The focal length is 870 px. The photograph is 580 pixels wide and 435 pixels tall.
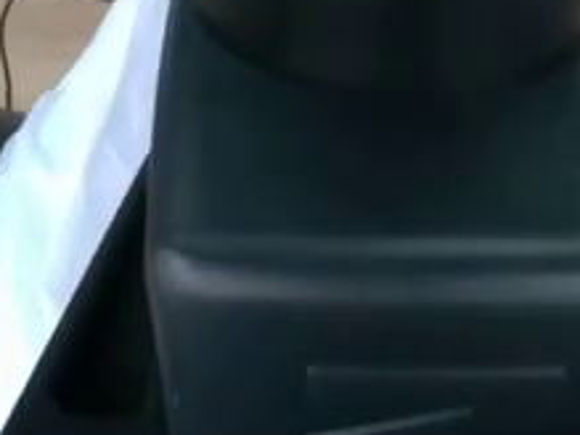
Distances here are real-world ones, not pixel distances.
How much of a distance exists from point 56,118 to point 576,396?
0.206 m

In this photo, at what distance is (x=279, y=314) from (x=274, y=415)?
1.0cm

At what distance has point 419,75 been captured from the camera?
0.063 m

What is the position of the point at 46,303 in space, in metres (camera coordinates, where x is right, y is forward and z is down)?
(-0.060, 0.214, 0.021)

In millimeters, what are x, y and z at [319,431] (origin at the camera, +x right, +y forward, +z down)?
(2, 63, 15)

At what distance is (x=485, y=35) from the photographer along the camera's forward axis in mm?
62

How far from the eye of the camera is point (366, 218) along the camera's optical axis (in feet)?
0.184

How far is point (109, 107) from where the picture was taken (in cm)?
24.5

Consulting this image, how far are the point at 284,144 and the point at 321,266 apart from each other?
0.011m

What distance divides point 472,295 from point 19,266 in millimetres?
184

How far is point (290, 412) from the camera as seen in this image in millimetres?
61

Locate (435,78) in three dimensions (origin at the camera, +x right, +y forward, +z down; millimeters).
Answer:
(10, 63, -10)

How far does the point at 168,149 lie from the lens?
61 mm

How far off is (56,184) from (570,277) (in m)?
0.195

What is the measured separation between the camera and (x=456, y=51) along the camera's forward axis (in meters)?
0.062

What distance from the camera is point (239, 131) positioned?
6.1 cm

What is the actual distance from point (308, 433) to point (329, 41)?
1.11 inches

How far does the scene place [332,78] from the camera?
64 millimetres
